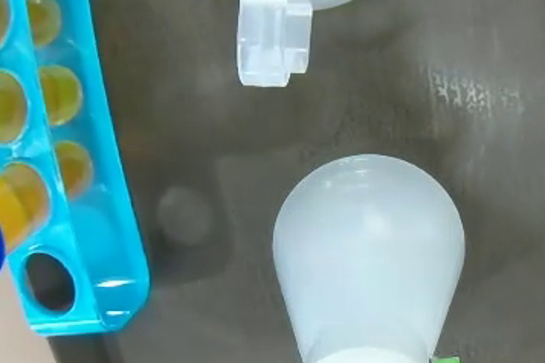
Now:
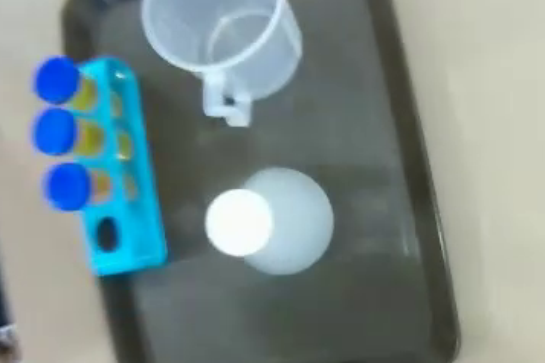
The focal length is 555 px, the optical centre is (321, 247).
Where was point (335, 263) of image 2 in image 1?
hidden
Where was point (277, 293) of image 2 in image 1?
hidden
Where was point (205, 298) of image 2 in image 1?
[223, 342]
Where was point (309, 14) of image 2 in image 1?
out of view
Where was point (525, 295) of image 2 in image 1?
out of view
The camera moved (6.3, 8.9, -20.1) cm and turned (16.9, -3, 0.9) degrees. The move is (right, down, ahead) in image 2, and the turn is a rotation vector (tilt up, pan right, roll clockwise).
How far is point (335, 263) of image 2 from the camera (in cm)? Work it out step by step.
Match in image 1: hidden, so can't triangulate
Depth ≈ 44.9 cm
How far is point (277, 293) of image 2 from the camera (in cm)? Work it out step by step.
Match in image 1: hidden, so can't triangulate
Depth ≈ 45.5 cm
